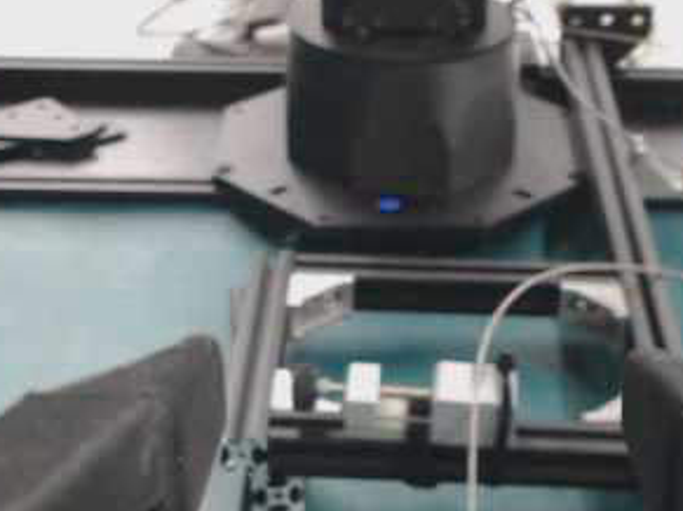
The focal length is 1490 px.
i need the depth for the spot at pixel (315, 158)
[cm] 77.8 cm.
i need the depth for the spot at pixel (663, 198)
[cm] 80.4 cm.
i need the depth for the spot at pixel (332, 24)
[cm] 74.3 cm.
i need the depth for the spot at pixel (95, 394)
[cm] 13.9 cm.
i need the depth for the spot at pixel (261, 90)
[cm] 91.2 cm.
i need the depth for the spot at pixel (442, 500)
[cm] 59.2 cm.
